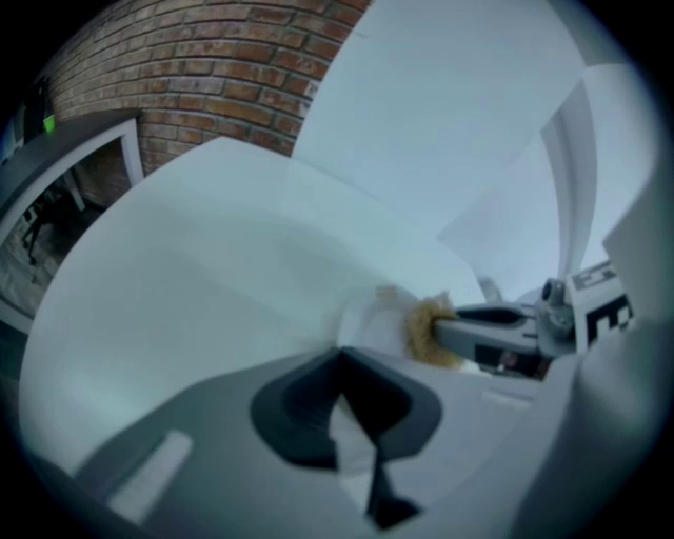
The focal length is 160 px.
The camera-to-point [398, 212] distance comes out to 0.355 meters.
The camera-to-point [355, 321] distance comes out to 0.151 meters.
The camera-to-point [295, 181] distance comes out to 0.228 meters.
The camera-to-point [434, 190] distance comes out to 0.303 meters.
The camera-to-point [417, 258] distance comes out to 0.281 meters.
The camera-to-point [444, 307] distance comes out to 0.141 meters.
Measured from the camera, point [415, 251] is 0.294 meters away.
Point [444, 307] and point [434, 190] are 0.293 meters apart.
